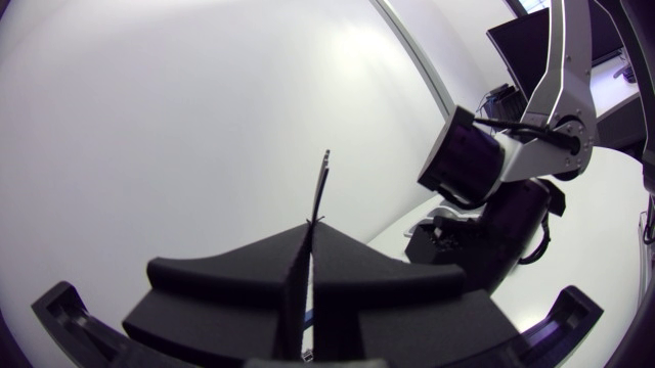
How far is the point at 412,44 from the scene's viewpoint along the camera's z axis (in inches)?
32.41

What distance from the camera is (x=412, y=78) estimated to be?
113.3cm

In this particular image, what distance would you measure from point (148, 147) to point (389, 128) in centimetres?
96.4

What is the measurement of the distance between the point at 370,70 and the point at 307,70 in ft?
1.087

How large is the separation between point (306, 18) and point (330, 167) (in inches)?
28.36

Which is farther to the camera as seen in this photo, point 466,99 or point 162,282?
point 466,99

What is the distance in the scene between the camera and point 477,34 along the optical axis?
1.423 meters

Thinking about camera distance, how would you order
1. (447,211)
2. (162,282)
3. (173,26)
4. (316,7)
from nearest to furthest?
(162,282)
(447,211)
(173,26)
(316,7)

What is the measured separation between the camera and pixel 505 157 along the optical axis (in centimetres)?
12.7

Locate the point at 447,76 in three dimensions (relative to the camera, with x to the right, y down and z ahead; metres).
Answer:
(0.882, -0.616, 1.314)

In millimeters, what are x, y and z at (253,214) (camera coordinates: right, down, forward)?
(-209, 154, 720)

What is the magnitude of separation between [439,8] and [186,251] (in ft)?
8.307

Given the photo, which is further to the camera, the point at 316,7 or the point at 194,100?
the point at 316,7

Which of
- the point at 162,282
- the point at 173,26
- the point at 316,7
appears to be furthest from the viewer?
the point at 316,7

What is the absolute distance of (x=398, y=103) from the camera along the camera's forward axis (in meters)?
1.050

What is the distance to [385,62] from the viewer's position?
1.070m

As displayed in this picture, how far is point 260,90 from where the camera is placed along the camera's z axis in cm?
80.4

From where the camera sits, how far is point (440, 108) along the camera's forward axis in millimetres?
858

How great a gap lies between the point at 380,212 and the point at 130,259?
945mm

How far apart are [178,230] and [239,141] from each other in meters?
0.360

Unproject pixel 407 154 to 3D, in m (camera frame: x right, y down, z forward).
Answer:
(0.415, -0.054, 1.014)

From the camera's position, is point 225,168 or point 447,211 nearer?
point 447,211

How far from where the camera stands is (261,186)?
29.45 inches
